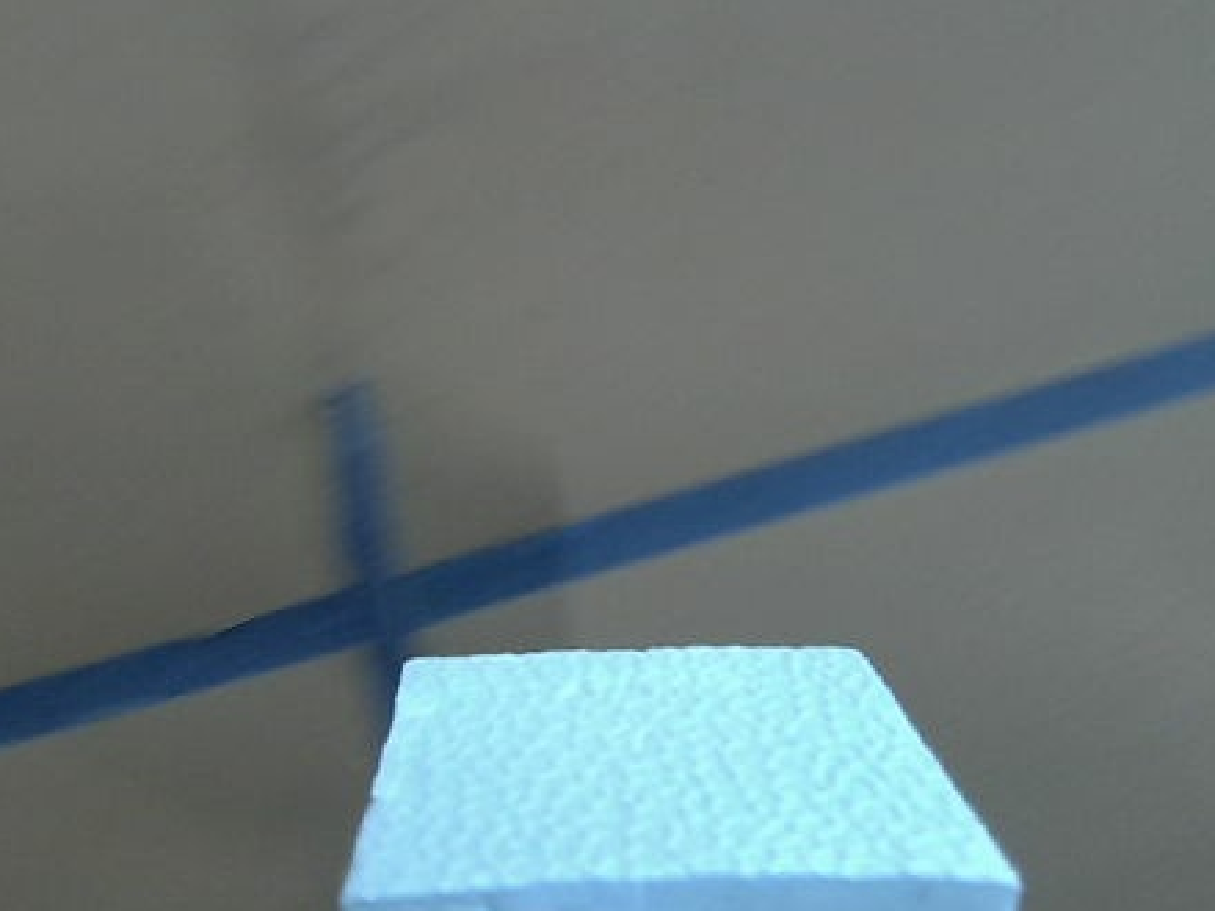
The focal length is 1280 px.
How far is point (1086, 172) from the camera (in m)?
0.22
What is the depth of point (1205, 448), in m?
0.22
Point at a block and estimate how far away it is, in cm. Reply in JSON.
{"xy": [597, 818], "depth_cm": 12.3}
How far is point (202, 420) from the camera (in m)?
0.21
